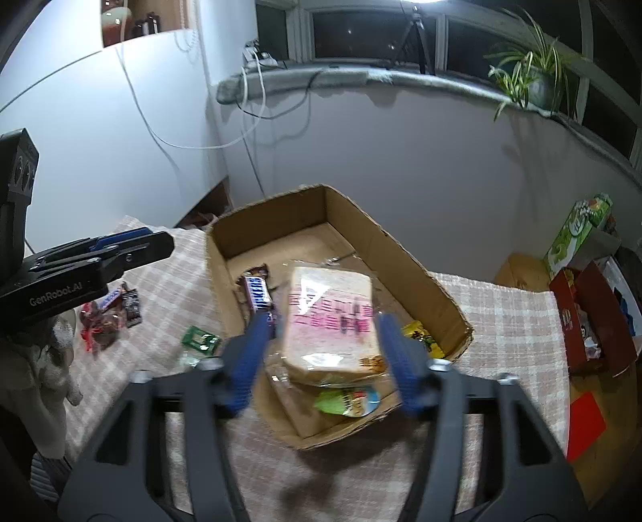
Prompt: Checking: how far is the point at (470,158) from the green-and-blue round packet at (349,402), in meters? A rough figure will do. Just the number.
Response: 0.58

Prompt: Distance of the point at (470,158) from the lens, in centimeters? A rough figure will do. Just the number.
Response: 49

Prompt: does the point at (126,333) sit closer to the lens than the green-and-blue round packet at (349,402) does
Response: no

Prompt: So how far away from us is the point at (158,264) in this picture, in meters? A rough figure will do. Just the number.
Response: 0.31

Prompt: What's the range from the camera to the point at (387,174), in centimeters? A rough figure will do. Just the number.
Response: 60

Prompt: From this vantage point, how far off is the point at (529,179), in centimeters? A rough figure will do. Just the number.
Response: 45

